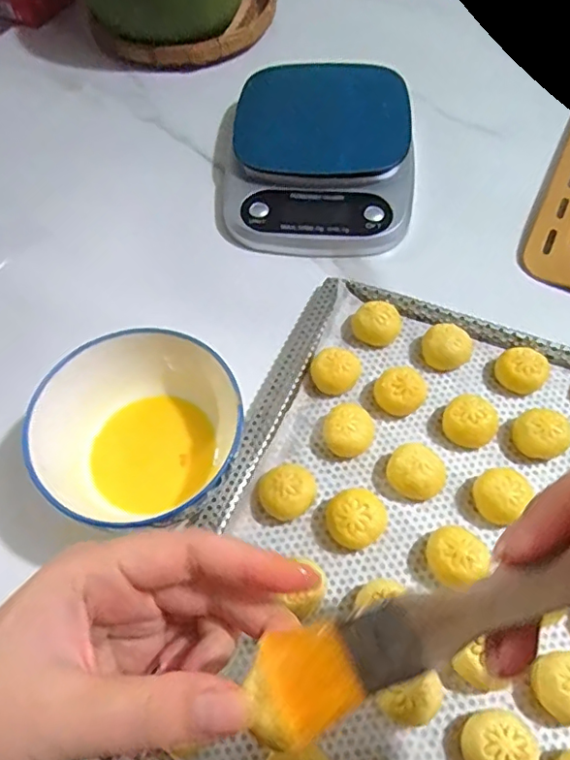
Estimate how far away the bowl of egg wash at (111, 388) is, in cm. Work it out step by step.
Opposite edges: (22, 428), (241, 428)
Actual size ≈ 12.3 cm
Apparent size = 241 − 22 = 219 px
Focal length ≈ 560 px
Depth = focal length × actual size ÷ apparent size = 560 × 12.3 ÷ 219 = 31.5 cm
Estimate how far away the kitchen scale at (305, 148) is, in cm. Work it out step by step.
Opposite edges: (219, 185), (414, 184)
Actual size ≈ 16.0 cm
Apparent size = √((414 − 219)² + (185 − 184)²) = 195 px
Depth = focal length × actual size ÷ apparent size = 560 × 16.0 ÷ 195 = 45.9 cm
